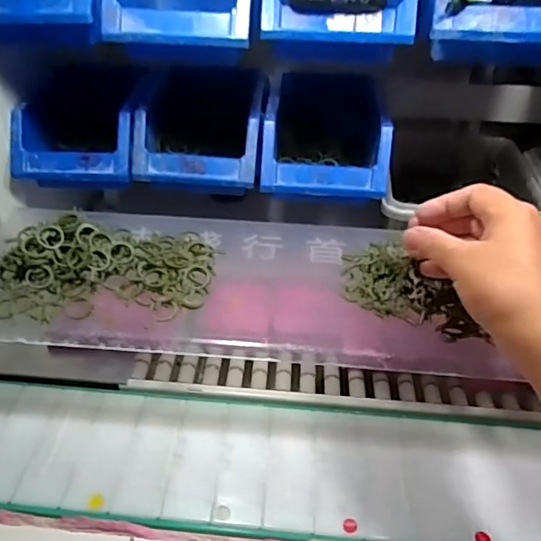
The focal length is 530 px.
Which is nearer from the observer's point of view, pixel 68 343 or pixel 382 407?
pixel 68 343

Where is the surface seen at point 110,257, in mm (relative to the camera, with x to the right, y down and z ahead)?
(-134, -10, 436)

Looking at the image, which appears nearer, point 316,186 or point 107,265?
point 107,265

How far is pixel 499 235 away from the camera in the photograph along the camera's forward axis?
1.050ft

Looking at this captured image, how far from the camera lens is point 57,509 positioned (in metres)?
0.373

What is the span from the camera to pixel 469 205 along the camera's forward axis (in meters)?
0.362

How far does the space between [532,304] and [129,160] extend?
0.382 metres

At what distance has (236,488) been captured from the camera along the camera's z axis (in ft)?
1.288

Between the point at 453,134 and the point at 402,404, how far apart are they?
0.355 metres

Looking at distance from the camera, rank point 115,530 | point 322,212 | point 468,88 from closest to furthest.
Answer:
point 115,530 < point 468,88 < point 322,212

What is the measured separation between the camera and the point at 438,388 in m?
0.494

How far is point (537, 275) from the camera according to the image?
0.991ft

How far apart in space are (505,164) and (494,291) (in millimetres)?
386

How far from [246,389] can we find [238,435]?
6.2cm

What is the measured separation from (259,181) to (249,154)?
1.08 inches

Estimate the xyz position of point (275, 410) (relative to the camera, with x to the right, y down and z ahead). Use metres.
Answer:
(0.004, 0.123, 0.452)

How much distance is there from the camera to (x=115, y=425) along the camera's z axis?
43.1 cm

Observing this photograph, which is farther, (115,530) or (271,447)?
(271,447)

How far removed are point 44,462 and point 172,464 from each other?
0.102m

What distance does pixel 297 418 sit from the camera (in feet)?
1.461

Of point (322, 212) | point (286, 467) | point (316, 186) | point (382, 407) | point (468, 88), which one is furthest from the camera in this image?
point (322, 212)

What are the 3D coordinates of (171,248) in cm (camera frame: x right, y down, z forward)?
(-8.8, -1.8, 46.2)

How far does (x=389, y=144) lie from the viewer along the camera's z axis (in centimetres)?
51.3
